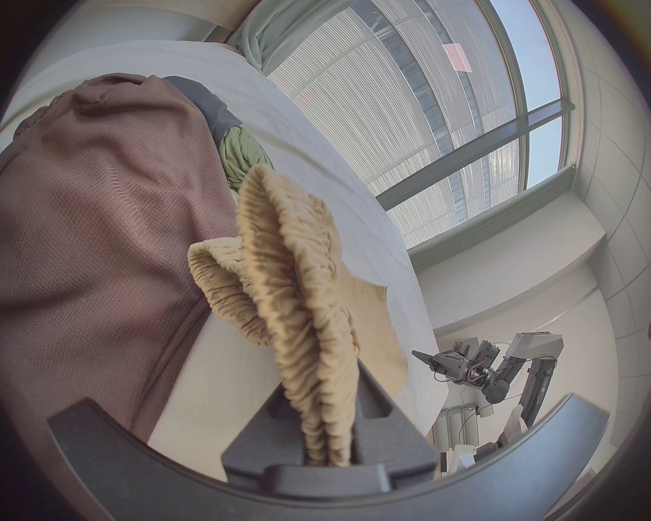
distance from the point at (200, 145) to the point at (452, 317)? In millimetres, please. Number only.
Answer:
2273
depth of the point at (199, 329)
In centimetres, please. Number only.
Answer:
11.9
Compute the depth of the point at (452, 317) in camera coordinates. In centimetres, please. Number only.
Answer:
162.0
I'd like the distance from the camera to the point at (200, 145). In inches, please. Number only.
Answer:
5.7
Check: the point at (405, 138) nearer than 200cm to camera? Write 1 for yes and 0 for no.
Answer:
1
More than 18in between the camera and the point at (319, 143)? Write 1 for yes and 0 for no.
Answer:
1
